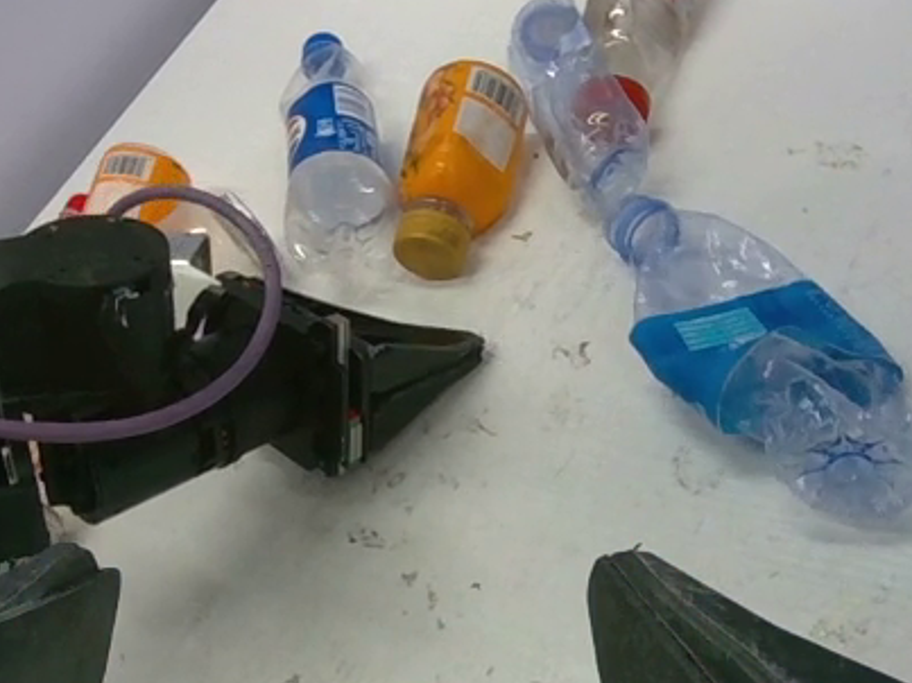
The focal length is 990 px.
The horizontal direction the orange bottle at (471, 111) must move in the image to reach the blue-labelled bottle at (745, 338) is right.
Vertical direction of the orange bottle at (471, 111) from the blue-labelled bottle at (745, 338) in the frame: up
